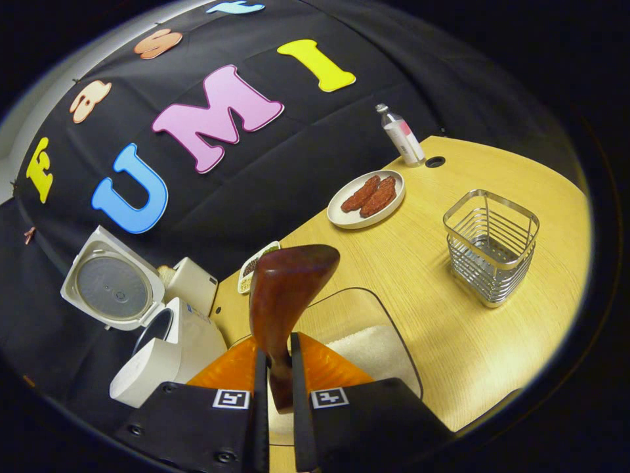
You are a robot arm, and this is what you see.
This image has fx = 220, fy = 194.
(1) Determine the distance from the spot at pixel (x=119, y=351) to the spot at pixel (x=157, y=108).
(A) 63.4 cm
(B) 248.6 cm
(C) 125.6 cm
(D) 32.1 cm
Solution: (C)
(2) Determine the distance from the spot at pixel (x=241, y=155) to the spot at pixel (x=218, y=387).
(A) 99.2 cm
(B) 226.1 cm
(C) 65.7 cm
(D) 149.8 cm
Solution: (C)
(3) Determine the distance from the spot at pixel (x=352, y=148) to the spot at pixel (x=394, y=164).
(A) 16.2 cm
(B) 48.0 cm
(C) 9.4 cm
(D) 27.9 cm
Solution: (A)
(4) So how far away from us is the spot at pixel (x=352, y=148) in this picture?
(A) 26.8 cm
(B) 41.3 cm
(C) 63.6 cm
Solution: (C)
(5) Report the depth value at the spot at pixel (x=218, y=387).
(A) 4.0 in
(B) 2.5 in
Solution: (B)
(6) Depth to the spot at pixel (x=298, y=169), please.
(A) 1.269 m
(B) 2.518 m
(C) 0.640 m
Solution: (C)
